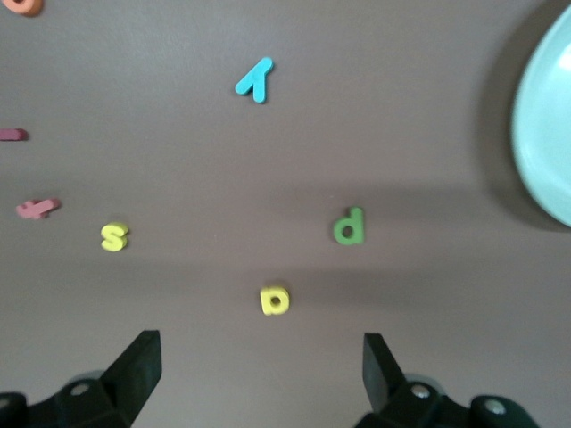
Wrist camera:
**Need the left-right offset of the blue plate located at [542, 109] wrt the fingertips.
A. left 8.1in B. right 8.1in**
B

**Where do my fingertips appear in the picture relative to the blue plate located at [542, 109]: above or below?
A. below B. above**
A

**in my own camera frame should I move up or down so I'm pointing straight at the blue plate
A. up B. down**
A

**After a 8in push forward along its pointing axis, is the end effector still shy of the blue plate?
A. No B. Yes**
A

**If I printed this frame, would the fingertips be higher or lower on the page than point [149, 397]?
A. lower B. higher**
B

